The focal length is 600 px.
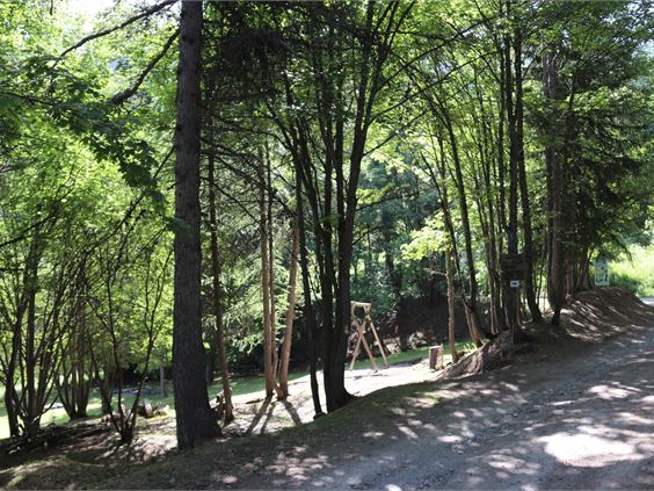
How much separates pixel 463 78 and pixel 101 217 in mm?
8970

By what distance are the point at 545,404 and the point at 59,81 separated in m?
7.77

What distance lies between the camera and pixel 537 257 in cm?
2049

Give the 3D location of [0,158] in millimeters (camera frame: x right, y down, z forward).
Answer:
(-6022, -1604, 10955)

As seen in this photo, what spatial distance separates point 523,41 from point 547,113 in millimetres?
2335

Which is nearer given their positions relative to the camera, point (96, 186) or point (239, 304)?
point (96, 186)

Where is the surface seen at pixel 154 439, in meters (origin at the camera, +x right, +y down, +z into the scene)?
(-3.35, 3.76, 11.56)

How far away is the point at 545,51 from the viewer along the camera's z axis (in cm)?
1355

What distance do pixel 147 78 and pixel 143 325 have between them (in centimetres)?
671

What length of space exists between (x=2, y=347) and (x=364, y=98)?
1146 centimetres

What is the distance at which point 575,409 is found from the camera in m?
7.84

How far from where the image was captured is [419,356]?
29.3 m

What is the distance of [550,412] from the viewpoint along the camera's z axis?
7.93 m

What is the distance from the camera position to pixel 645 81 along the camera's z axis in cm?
1934

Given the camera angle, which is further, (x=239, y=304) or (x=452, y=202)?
(x=452, y=202)

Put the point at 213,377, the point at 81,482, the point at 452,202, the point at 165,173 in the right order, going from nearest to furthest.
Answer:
the point at 81,482 < the point at 165,173 < the point at 452,202 < the point at 213,377

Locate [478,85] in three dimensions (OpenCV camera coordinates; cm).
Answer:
(368, -389, 1453)

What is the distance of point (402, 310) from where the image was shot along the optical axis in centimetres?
3867

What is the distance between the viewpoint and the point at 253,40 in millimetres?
8616

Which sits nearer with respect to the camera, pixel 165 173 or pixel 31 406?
pixel 165 173

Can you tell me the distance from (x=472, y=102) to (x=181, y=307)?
373 inches

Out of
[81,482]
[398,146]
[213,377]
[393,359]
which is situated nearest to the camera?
[81,482]

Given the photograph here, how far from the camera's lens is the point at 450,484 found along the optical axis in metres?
5.53
